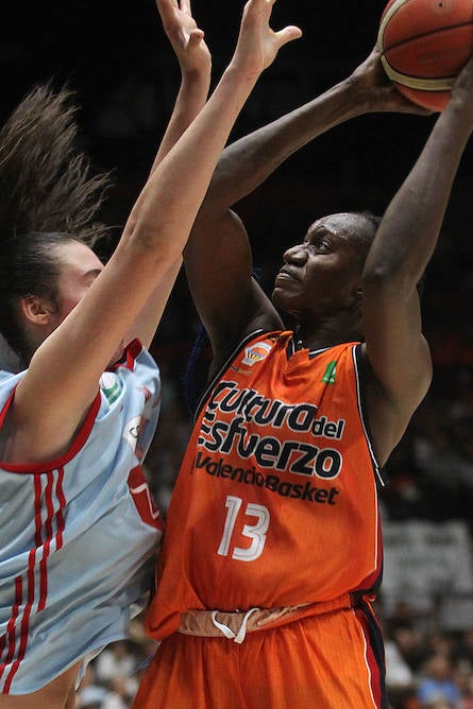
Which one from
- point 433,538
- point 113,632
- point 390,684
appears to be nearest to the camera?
point 113,632

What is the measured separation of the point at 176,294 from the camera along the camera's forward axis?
31909 mm

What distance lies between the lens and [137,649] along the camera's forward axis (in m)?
17.8

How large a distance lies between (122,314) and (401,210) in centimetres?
73

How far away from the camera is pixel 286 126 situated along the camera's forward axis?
19.8ft

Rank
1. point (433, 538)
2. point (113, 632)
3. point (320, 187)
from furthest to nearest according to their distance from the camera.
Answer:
point (320, 187)
point (433, 538)
point (113, 632)

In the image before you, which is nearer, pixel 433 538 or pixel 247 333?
pixel 247 333

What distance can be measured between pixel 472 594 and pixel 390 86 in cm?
1831

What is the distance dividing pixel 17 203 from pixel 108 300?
1.24m

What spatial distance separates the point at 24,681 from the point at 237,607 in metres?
0.62

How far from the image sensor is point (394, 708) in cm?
1881

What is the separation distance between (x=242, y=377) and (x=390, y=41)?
0.83 metres

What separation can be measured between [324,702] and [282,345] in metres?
0.95

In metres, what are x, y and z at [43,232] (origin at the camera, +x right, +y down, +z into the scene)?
(-0.44, -0.28, 5.93)

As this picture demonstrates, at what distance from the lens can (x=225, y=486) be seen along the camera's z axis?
5673mm

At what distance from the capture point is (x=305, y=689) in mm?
5483

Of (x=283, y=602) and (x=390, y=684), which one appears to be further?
(x=390, y=684)

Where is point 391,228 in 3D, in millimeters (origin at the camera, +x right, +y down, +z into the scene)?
(315, -256, 5286)

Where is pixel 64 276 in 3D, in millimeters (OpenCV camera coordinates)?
(-367, -166, 5545)

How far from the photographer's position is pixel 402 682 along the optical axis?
1926 cm

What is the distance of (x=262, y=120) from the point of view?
25.6 meters

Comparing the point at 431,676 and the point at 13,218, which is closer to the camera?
the point at 13,218

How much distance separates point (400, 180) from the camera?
3498 centimetres
